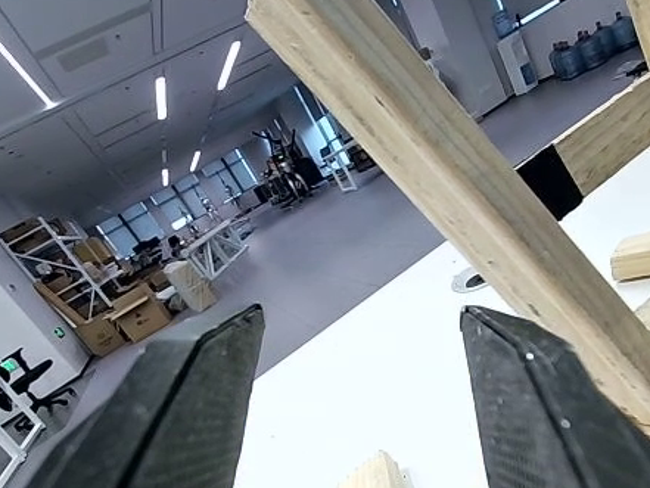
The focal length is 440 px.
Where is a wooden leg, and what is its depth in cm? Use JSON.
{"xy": [319, 18], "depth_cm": 12.3}
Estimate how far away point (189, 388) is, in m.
0.07
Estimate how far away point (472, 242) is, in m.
0.16
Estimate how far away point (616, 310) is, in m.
0.16
